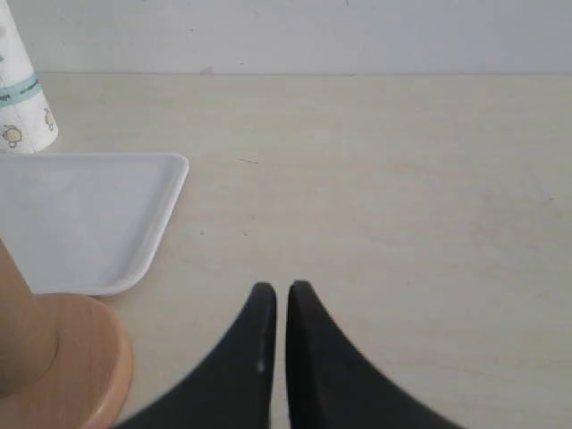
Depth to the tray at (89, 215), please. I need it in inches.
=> 16.4 inches
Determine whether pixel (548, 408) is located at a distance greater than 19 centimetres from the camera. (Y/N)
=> Y
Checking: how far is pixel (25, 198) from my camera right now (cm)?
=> 44.3 centimetres
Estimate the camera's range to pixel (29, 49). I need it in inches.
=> 27.6 inches
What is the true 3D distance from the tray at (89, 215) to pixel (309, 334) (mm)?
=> 378 millimetres
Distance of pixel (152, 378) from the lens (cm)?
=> 28.2 centimetres
